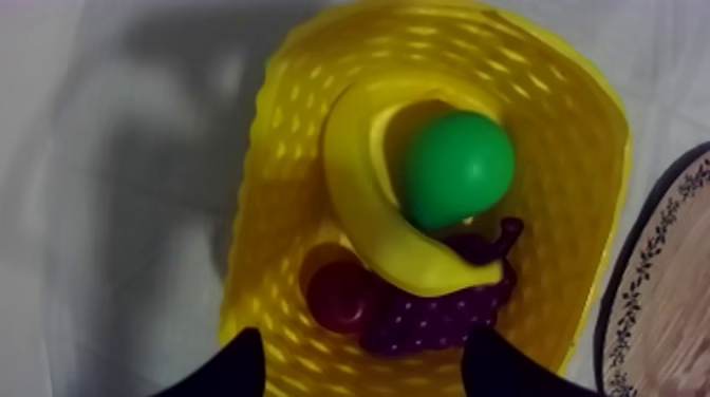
(1) Looking at the green toy fruit, how wide is it?
Solution: 6.9 centimeters
(2) Can you tell how far the yellow woven basket is from the camera?
Solution: 20.3 centimeters
(3) How far is the green toy fruit from where the picture was taken?
Solution: 22.6 centimeters
